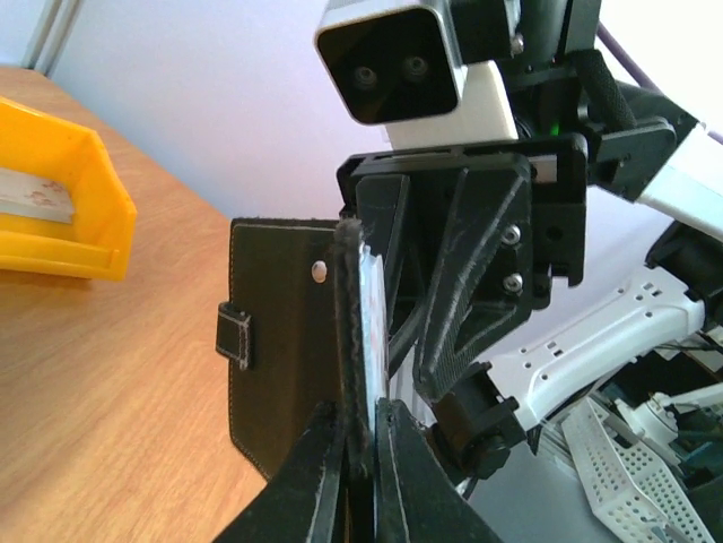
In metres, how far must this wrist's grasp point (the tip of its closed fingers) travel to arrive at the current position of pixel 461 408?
0.36

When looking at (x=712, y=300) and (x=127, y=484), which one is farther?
(x=712, y=300)

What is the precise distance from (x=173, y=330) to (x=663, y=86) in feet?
2.27

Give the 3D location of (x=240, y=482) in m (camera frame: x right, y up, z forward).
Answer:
(-0.095, -0.173, 0.355)

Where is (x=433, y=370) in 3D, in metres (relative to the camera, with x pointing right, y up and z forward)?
(0.021, -0.028, 0.121)

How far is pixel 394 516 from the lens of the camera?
5.7cm

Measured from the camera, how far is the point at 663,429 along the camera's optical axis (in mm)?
1168

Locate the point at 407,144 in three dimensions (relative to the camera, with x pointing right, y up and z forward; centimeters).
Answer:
(2.0, 5.1, 18.2)

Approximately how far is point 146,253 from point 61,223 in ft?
0.28

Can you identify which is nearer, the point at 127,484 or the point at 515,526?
the point at 127,484

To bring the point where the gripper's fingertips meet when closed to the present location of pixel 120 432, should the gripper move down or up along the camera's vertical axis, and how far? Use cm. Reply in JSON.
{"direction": "down", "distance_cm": 8.7}

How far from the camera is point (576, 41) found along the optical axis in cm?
21.1

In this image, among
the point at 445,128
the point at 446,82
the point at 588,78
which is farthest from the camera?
the point at 588,78

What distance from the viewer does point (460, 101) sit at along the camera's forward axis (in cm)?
14.8

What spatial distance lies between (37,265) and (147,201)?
0.24 meters

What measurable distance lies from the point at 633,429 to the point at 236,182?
1.20 metres

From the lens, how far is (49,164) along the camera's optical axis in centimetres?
46.0

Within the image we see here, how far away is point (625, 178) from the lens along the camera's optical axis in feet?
0.79

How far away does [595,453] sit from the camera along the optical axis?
2.512 ft

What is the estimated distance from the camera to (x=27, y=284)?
1.210 ft

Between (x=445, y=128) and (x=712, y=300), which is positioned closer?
(x=445, y=128)

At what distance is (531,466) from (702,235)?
451 mm

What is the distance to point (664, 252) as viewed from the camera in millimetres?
421

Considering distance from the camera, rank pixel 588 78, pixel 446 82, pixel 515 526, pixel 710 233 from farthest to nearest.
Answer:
pixel 515 526, pixel 710 233, pixel 588 78, pixel 446 82

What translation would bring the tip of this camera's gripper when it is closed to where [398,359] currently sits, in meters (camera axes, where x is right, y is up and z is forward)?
(0.014, 0.001, 0.063)

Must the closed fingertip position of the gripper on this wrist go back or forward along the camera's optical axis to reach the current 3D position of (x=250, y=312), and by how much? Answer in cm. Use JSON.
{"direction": "forward", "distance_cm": 2.1}

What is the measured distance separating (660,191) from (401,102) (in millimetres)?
218
